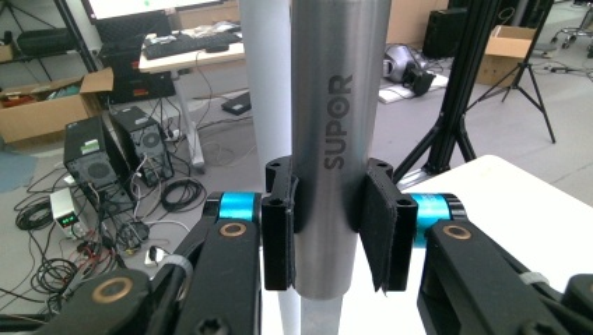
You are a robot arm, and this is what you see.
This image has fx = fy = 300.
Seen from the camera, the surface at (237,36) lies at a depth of 5 feet.
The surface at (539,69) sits 9 feet from the camera.
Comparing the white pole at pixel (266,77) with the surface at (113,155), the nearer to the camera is the white pole at pixel (266,77).
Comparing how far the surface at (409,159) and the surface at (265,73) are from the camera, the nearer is the surface at (265,73).
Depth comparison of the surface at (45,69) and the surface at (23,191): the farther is the surface at (45,69).
